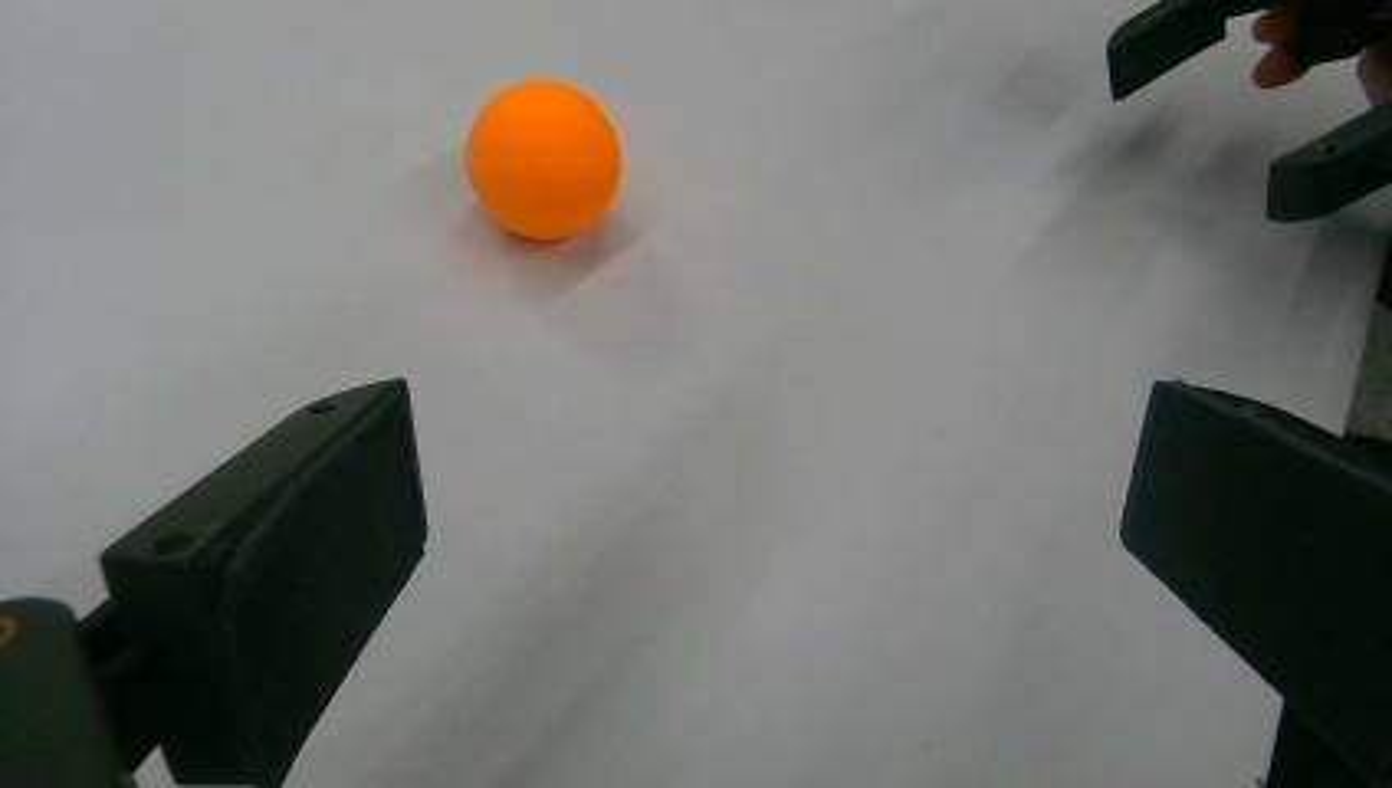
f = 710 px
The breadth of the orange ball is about 1.5 inches.
